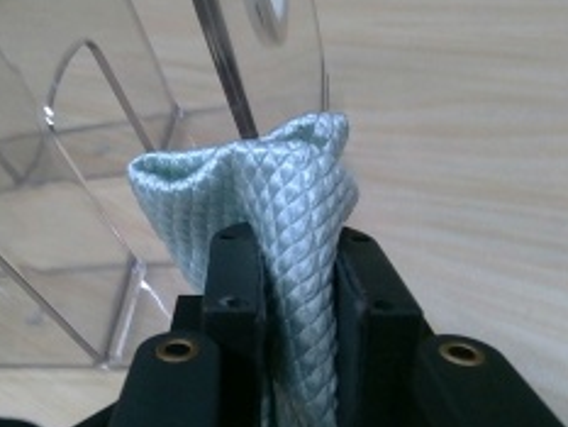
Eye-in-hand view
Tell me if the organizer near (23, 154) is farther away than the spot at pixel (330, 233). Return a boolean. true
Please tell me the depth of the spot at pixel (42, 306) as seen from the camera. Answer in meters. 0.209 m
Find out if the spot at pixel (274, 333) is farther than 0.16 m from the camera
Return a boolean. false
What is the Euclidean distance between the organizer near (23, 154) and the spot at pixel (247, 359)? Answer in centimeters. 26.6 cm
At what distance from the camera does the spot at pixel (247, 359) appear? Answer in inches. 2.8 in
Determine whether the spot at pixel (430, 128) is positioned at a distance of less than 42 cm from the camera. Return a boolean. true
